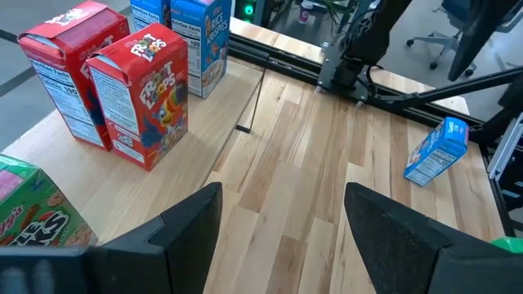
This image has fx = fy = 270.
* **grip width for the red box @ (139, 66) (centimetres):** 7.9
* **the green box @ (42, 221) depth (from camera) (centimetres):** 15.8
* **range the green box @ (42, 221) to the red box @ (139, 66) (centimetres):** 11.9
